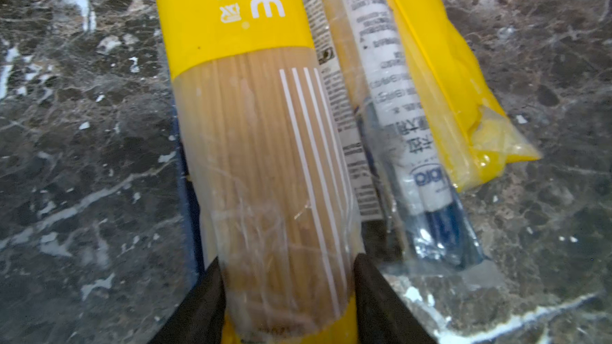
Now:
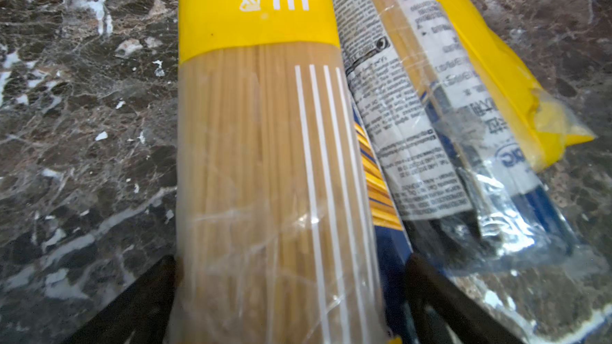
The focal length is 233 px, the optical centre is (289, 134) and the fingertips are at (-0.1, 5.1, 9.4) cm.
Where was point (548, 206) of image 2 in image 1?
[453, 224]
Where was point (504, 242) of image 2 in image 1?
[403, 252]
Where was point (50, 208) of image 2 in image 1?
[43, 184]
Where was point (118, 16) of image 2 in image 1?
[100, 12]
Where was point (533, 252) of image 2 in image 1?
[427, 263]
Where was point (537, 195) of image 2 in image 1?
[446, 212]
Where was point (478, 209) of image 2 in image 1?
[387, 220]
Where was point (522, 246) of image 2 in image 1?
[418, 257]
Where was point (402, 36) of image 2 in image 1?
[345, 48]
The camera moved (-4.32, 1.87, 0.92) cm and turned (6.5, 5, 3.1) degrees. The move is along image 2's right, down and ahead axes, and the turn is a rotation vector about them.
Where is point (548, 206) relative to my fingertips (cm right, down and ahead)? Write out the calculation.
Match in image 1: (453, 224)
Lens distortion: small
Corrected for the turn = (453, 224) rotated by (-6.5, -5, -3.1) degrees = (436, 241)
Parallax in x = 436 - 548 = -112 px
Pixels from centre = 436 - 289 = 147 px
Depth = (focal length * move right - pixels from centre * move ahead) / parallax = (233 * (-4.32) - 147 * 0.92) / (-112) = (-1006.56 - 135.24) / (-112) = -1141.8 / (-112) = 10.2 cm
Right of the camera ~ 11.4 cm
Down from the camera ~ 3.0 cm
Offset = (right, down, depth) - fingertips = (11.4, 3.0, 10.2) - (-0.1, 5.1, 9.4) = (11.5, -2.1, 0.8) cm
If I closed now, would that point be between the fingertips? no
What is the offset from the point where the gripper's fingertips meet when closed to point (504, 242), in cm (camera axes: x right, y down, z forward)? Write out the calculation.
Match in image 1: (403, 252)
Lens distortion: small
Corrected for the turn = (403, 252) rotated by (-6.5, -5, -3.1) degrees = (392, 276)
Parallax in x = 392 - 504 = -112 px
Pixels from centre = 392 - 289 = 103 px
Depth = (focal length * move right - pixels from centre * move ahead) / parallax = (233 * (-4.32) - 103 * 0.92) / (-112) = (-1006.56 - 94.76) / (-112) = -1101.32 / (-112) = 9.8 cm
Right of the camera ~ 9.1 cm
Down from the camera ~ 4.3 cm
Offset = (right, down, depth) - fingertips = (9.1, 4.3, 9.8) - (-0.1, 5.1, 9.4) = (9.2, -0.8, 0.4) cm
If I closed now, would that point be between the fingertips? no
